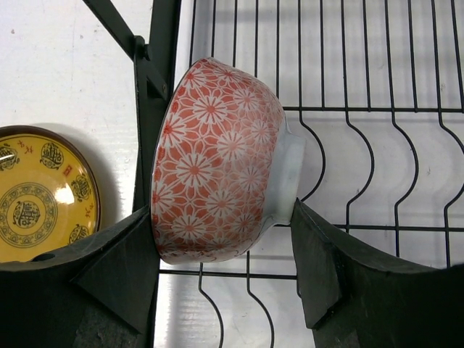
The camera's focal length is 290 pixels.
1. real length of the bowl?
3.5 inches
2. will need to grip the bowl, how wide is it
2.5 inches
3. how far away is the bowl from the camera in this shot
4.4 inches
